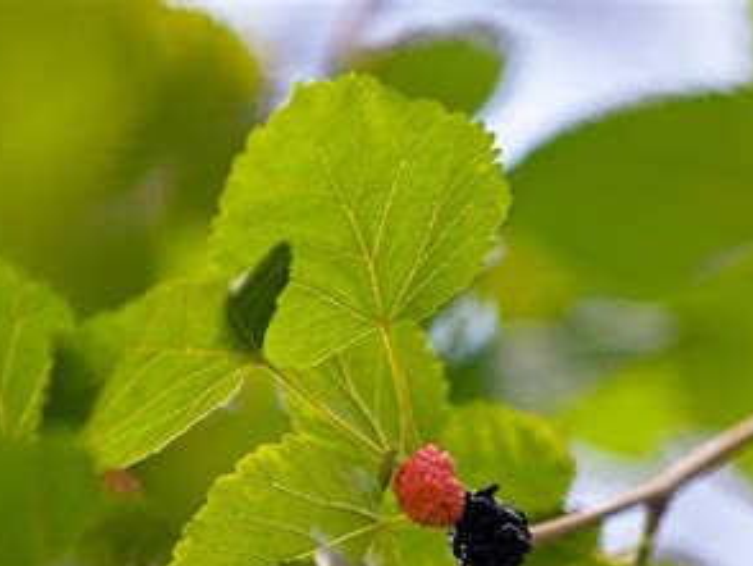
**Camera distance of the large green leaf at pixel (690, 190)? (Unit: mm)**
Around 790 mm.

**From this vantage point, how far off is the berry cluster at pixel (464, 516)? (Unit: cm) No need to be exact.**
Around 48 cm.

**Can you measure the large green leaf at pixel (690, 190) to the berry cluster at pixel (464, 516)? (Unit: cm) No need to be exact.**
Around 32 cm.

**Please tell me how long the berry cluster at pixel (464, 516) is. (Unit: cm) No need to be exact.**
Around 2 cm.

